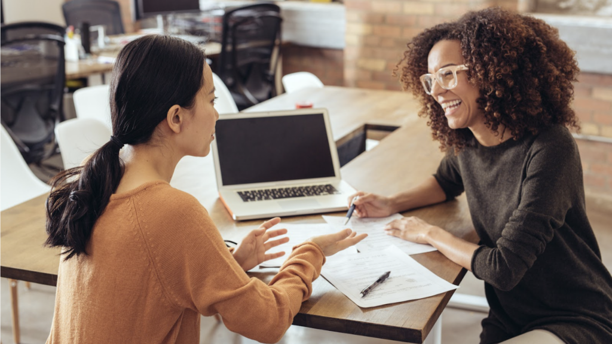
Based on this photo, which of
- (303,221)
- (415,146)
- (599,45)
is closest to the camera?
(303,221)

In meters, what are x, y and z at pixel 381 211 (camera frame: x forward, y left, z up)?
(1.68, -0.20, -0.11)

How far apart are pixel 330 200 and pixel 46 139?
8.63 feet

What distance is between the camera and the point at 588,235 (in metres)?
1.48

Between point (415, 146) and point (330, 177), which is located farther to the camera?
point (415, 146)

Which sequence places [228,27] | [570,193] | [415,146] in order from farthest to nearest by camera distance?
[228,27] → [415,146] → [570,193]

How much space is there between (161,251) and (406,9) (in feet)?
11.5

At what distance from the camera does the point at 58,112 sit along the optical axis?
3.77 metres

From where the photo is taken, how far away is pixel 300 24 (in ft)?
17.2

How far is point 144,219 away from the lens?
1.02 meters

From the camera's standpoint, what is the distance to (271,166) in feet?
6.01

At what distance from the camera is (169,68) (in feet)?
3.41

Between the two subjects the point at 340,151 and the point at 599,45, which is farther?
the point at 599,45

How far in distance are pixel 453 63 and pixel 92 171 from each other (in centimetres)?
89

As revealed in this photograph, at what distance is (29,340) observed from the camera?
2414 millimetres

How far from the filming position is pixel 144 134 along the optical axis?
108 cm

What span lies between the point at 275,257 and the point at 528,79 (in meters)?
0.71

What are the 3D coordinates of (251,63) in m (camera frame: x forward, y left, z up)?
(4.70, 0.42, 0.83)

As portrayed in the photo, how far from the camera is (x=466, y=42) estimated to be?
57.9 inches

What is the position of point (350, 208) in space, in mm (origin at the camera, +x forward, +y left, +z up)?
(1645, -119, -98)

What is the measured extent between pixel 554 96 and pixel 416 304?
23.8 inches

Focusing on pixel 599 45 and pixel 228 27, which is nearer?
pixel 599 45

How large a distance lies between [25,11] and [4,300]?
365cm
